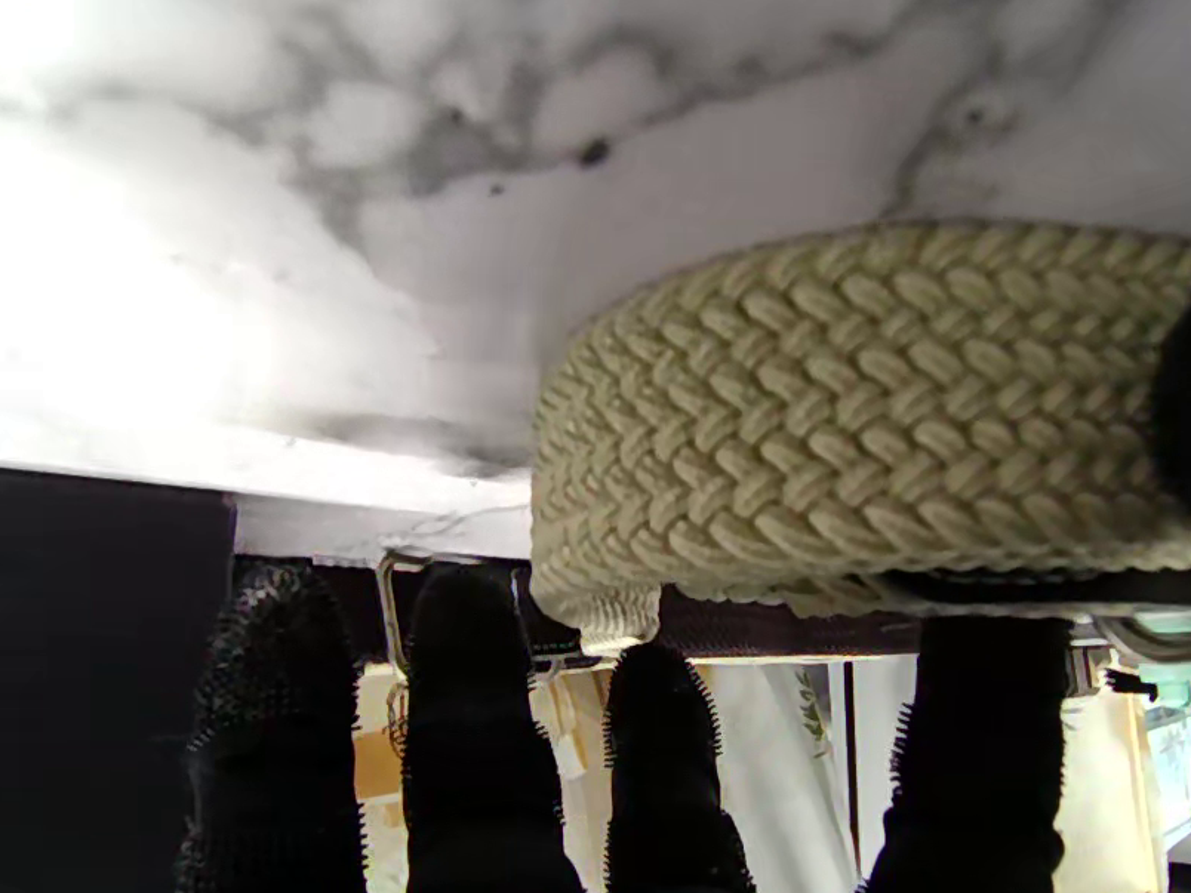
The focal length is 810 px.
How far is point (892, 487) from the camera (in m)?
0.071
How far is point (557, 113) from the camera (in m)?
0.061
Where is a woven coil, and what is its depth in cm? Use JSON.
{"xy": [848, 409], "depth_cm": 7.2}
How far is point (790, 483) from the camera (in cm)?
7.3
